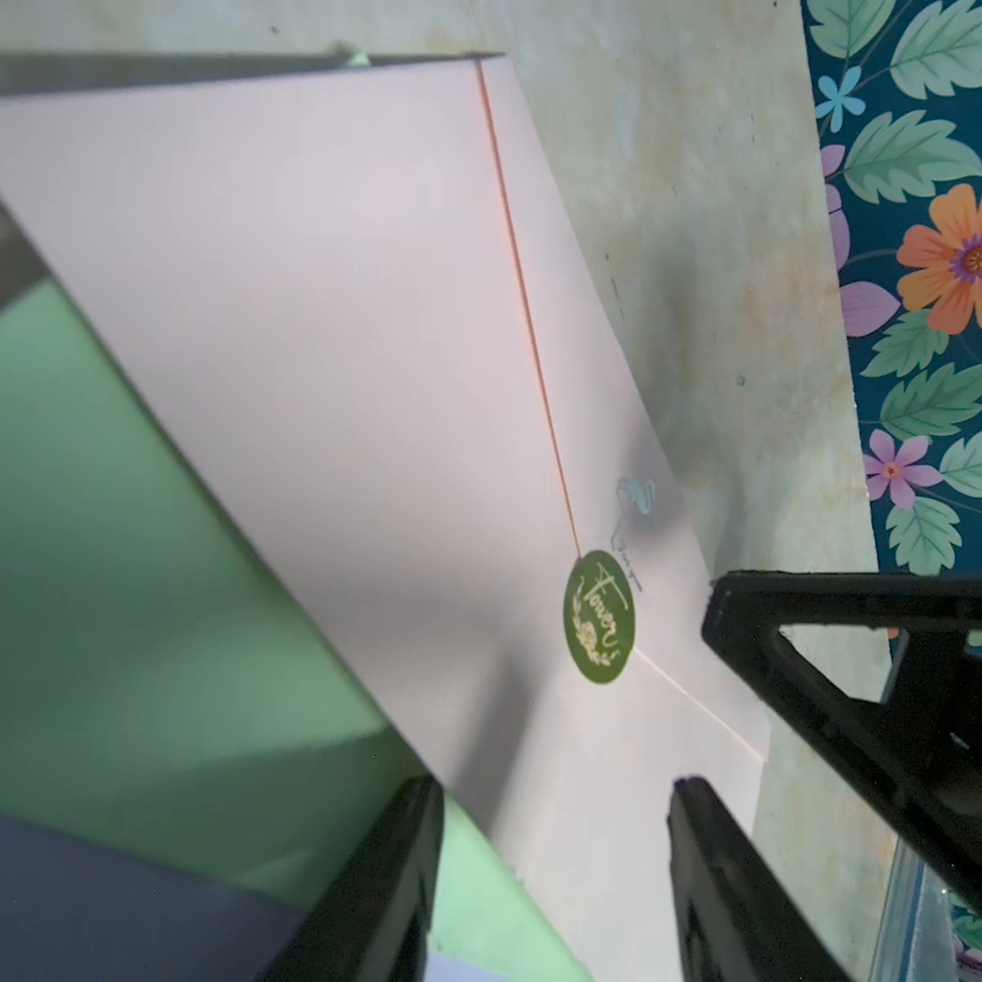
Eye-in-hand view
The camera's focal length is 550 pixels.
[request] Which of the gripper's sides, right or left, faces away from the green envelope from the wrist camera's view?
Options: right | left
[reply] right
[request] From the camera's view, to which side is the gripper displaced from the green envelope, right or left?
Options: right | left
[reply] right
